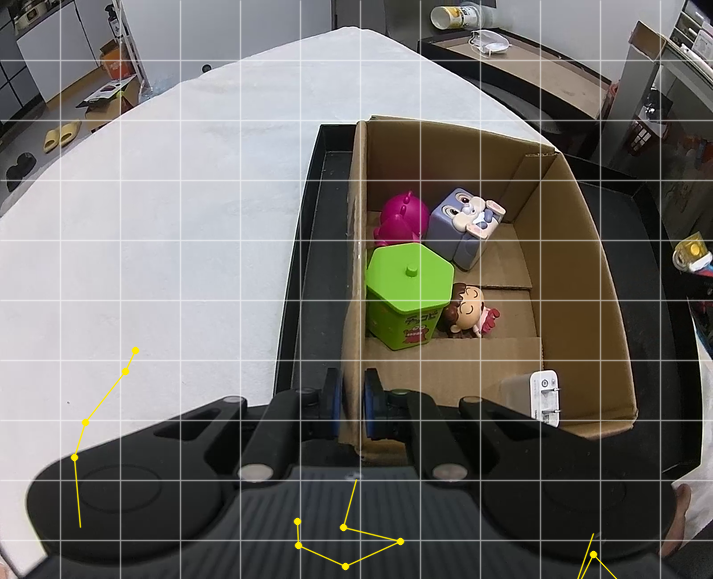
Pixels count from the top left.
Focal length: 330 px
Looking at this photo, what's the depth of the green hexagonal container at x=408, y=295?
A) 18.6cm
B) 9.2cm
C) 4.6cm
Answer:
A
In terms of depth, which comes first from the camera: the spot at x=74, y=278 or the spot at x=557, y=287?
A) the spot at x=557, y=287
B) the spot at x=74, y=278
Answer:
A
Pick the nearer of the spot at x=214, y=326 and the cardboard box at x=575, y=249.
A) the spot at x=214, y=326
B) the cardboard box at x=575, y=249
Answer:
B
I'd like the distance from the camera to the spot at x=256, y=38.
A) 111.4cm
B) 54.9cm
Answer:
A
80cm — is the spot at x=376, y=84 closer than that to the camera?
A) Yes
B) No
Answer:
A
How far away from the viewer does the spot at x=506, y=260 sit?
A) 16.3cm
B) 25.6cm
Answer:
B
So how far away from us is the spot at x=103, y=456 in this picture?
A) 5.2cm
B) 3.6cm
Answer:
A
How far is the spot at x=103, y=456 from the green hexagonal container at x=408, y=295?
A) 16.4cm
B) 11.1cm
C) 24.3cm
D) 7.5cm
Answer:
A
